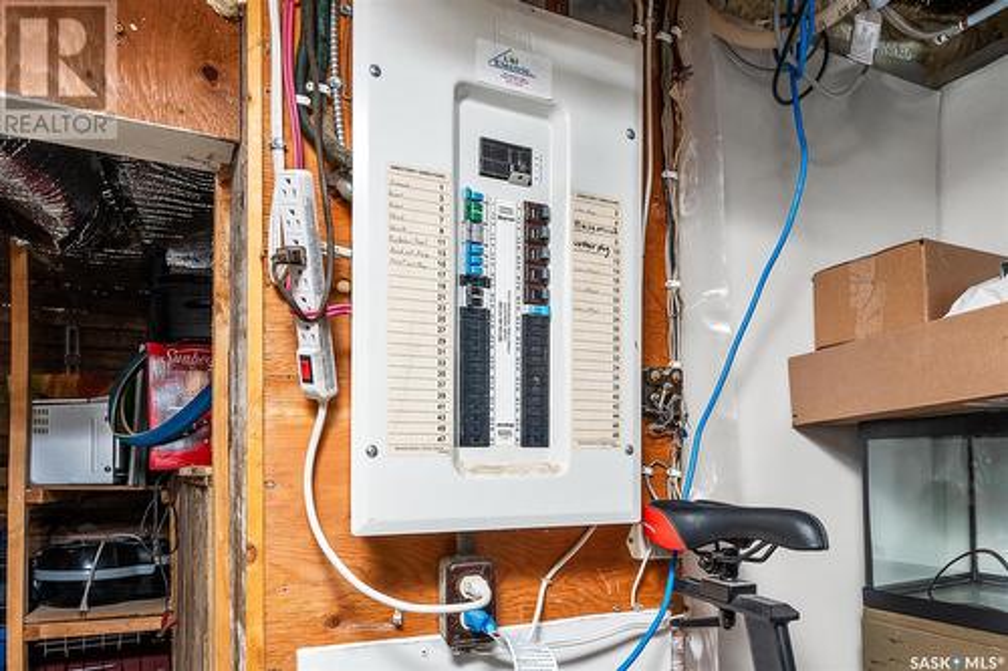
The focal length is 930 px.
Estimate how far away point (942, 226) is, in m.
1.99
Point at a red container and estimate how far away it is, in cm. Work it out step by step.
Pixel: (174, 395)
Edge pixels: (176, 343), (178, 468)
Apparent span = sqrt((178 - 176)^2 + (468 - 343)^2) = 125 px
Actual span ≈ 25.0 cm
Distance = focal length * actual span / apparent span = 930 * 25.0 / 125 = 186.0 cm
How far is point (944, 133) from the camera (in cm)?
200.4
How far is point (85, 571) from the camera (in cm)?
227.0
